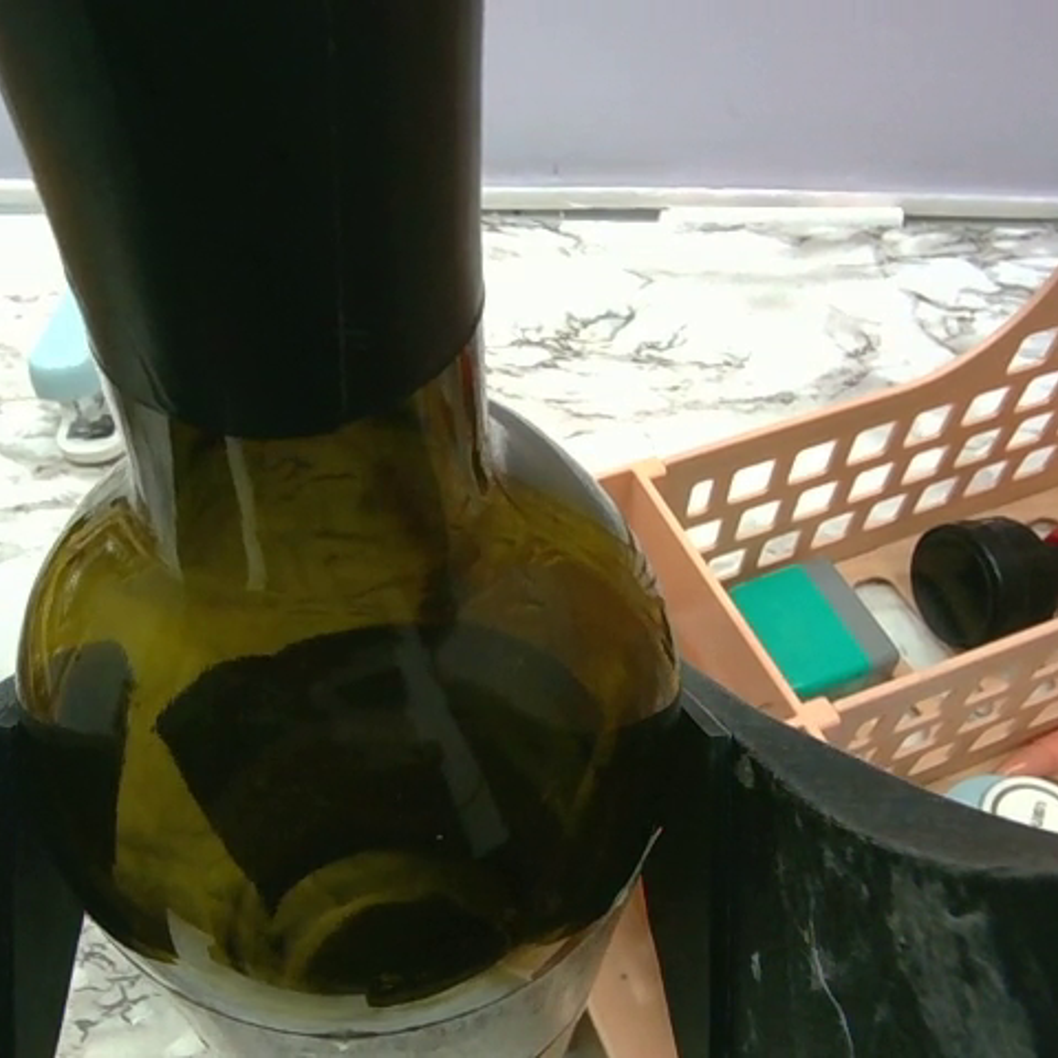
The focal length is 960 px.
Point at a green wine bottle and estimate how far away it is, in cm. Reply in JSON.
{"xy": [351, 743], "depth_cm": 8.3}
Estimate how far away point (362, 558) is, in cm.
7.6
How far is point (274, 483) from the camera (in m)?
0.069
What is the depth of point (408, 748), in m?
0.084
